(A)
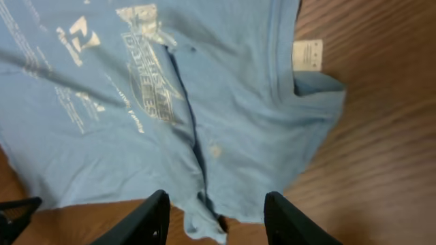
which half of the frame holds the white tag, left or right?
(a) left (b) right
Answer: b
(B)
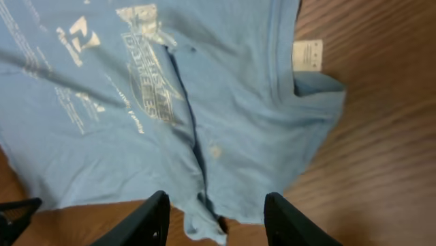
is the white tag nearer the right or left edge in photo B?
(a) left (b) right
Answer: b
